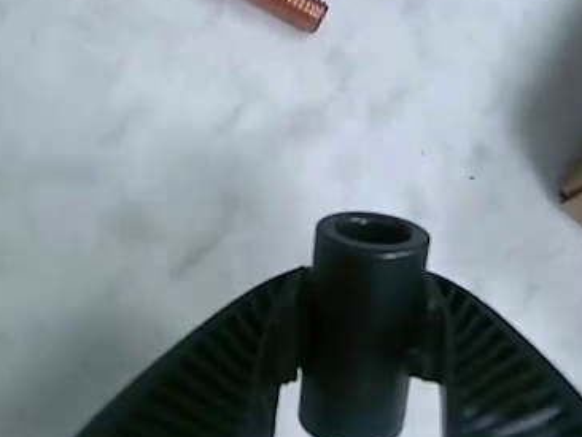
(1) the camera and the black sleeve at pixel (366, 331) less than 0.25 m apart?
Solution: yes
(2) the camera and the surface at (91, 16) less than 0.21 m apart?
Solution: yes
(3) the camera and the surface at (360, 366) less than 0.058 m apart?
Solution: no
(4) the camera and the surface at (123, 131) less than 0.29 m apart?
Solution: yes
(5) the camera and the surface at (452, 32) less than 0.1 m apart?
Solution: no
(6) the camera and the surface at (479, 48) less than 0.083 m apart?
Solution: no
